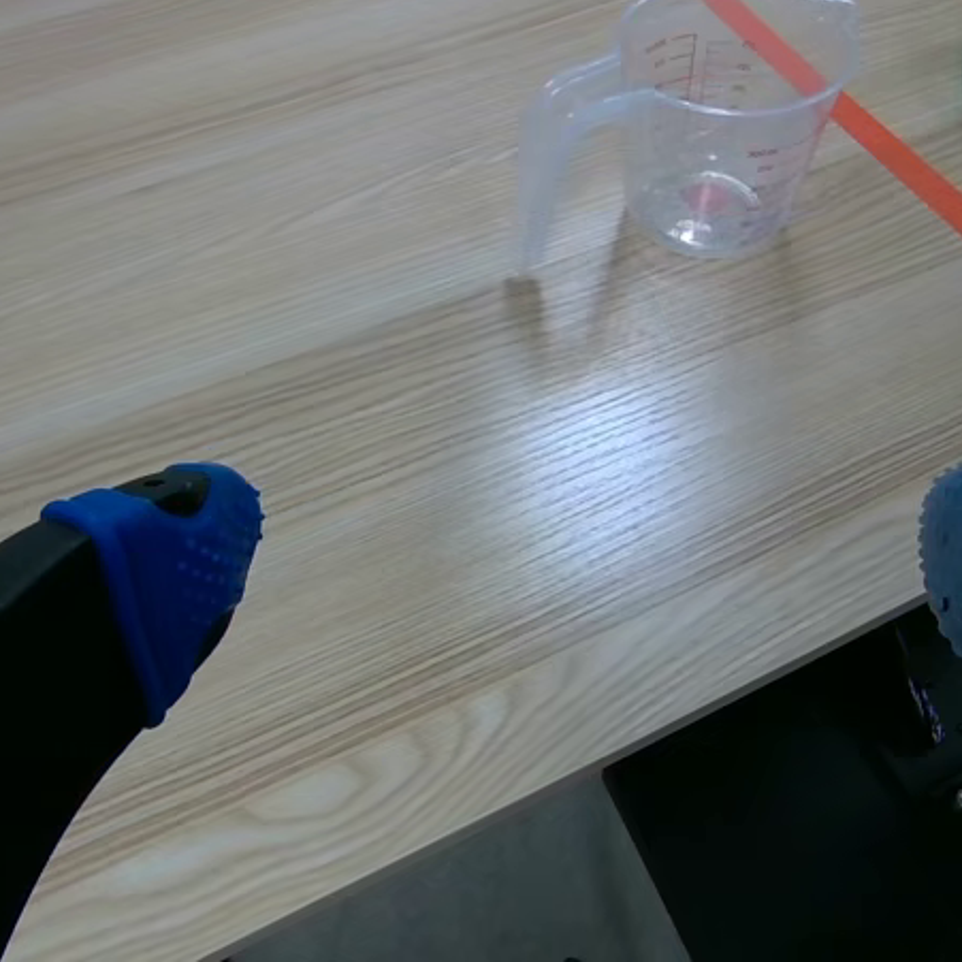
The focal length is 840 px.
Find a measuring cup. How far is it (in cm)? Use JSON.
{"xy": [719, 131], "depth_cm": 30.6}
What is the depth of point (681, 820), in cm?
46.6
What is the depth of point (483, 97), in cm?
44.7
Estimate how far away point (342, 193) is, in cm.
40.8
